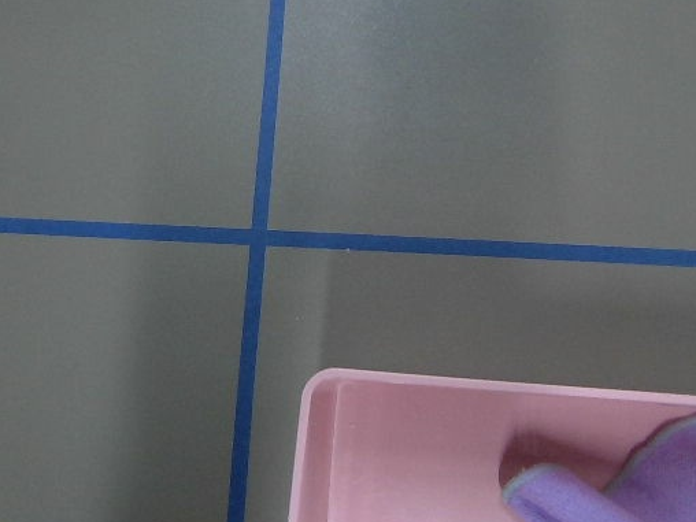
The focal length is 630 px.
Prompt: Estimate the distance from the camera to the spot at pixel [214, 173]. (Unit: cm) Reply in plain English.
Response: 40.5 cm or so.

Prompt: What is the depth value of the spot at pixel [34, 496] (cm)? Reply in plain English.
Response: It's 38.8 cm away.

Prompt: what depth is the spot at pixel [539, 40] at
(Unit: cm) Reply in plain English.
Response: Somewhere near 40.6 cm.

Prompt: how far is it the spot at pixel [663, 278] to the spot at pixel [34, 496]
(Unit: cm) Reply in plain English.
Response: Estimated: 40.3 cm.

